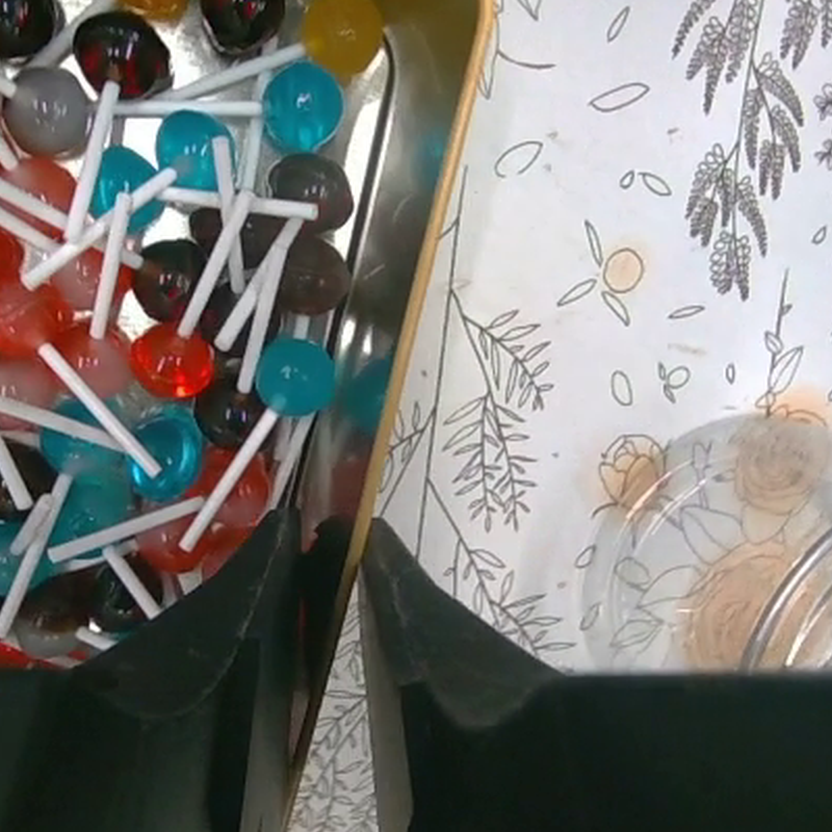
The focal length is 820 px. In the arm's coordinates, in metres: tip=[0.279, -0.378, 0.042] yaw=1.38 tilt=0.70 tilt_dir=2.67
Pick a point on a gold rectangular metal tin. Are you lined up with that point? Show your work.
Gold rectangular metal tin: at (437, 115)
Going straight down, the gripper lands at: (327, 532)
Offset right in the image ≈ 0.015 m
Offset up in the image ≈ 0.070 m
Image right, in the arm's axes = (cos(yaw), sin(yaw)) = (cos(1.38), sin(1.38)) = (0.190, 0.982)
Image up, in the arm's axes = (-sin(yaw), cos(yaw)) = (-0.982, 0.190)
Move = offset right × image right + offset up × image up = 0.015 × (0.190, 0.982) + 0.070 × (-0.982, 0.190) = (-0.066, 0.028) m
Target = tip + move = (0.279, -0.378) + (-0.066, 0.028) = (0.213, -0.350) m
Distance to move = √((-0.066)² + 0.028²) = 0.072 m
Lined up (within 0.02 m)? 0.072 ≥ 0.02, so no
